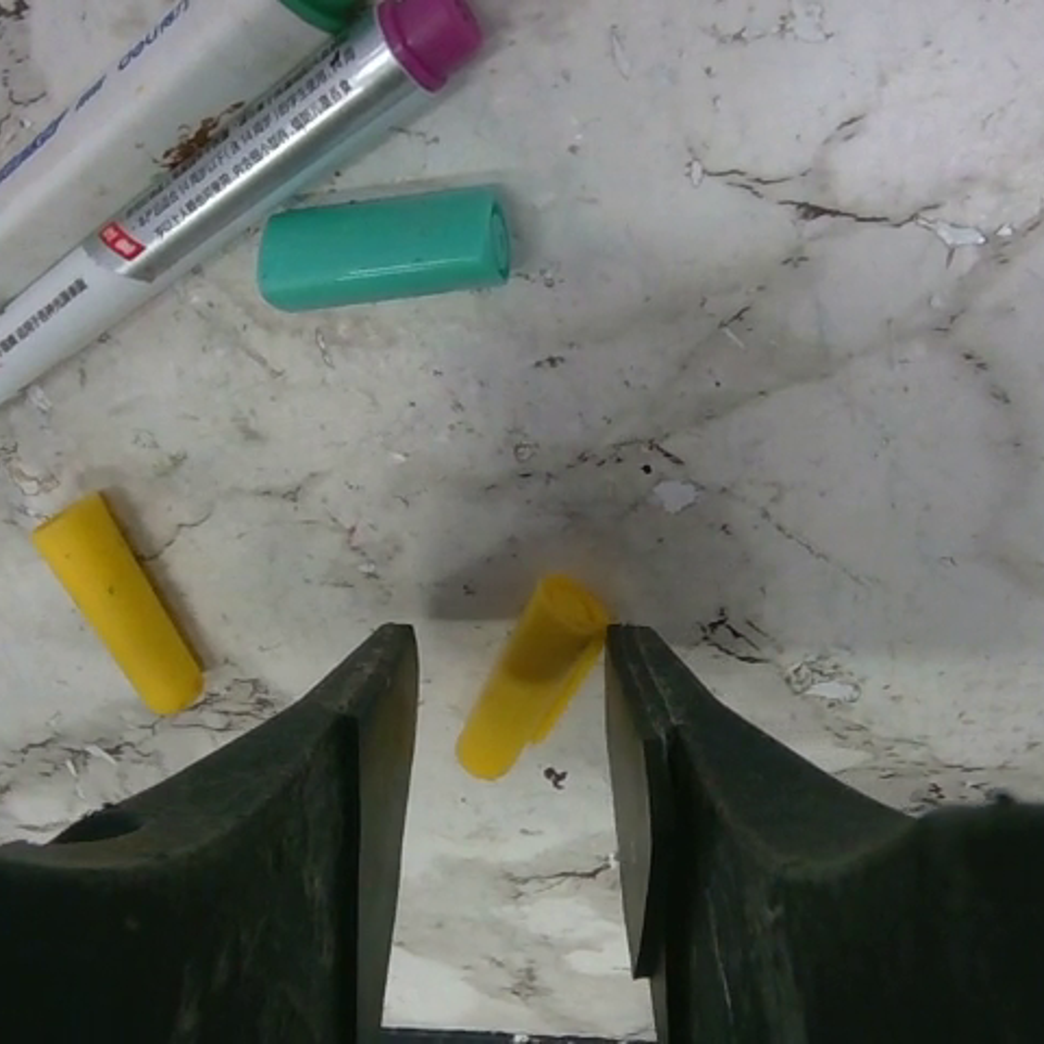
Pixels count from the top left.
**Which is the far one, the marble table at (1042, 327) or the yellow cap at (536, 670)? Use a full sentence.**
Out of the marble table at (1042, 327) and the yellow cap at (536, 670), the one further from the camera is the yellow cap.

**Set the gripper width for the yellow cap at (536, 670): how wide is it? Use a full sentence.**
The real-world width of the yellow cap at (536, 670) is close to 0.014 meters.

**Looking at this photo, what's the depth of the teal cap at (383, 246)? Use a full sentence.**
The distance from the camera to the teal cap at (383, 246) is 0.116 meters.

**Measure how far the marble table at (1042, 327) and the teal cap at (383, 246) are from each other. Use a full sentence.**
The distance of the marble table at (1042, 327) from the teal cap at (383, 246) is about 0.083 meters.

